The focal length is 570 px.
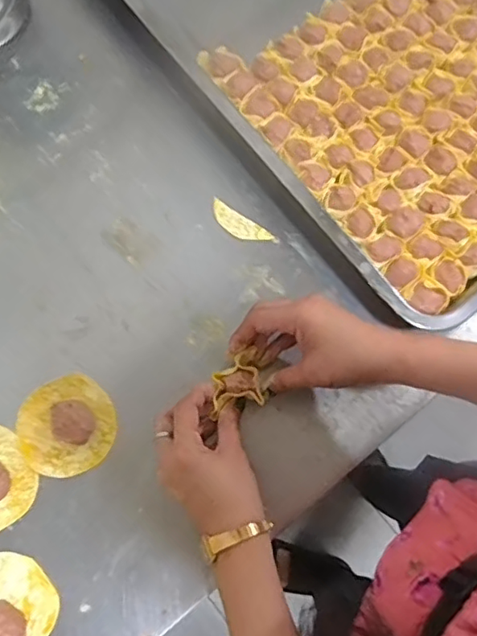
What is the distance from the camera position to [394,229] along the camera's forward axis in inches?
19.98

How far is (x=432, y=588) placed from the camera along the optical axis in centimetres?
34.6

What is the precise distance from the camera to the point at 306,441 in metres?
0.488

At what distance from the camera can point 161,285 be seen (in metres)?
0.514

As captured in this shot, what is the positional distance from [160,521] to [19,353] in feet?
0.621

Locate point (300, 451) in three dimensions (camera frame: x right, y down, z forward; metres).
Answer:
(0.052, 0.114, 0.486)

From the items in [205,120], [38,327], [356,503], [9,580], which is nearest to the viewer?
[9,580]

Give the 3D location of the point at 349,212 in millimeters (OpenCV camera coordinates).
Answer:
(95, -90, 507)

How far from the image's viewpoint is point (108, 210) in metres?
0.531

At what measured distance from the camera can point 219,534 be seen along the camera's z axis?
0.401 metres

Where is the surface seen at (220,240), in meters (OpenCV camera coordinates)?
(-0.017, -0.070, 0.530)

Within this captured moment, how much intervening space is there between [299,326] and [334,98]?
0.234 m

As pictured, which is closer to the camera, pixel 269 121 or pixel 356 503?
pixel 269 121

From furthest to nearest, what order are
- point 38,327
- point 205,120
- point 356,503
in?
1. point 356,503
2. point 205,120
3. point 38,327

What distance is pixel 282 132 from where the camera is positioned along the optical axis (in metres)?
0.525

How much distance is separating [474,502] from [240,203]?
31.9 centimetres

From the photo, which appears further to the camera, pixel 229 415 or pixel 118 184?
pixel 118 184

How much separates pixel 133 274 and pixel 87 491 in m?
0.193

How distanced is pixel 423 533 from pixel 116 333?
0.953 ft

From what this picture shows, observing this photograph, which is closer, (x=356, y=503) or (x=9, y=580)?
(x=9, y=580)

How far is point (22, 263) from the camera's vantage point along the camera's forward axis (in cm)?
51.4

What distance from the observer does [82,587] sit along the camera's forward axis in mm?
444

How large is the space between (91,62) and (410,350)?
1.368 feet
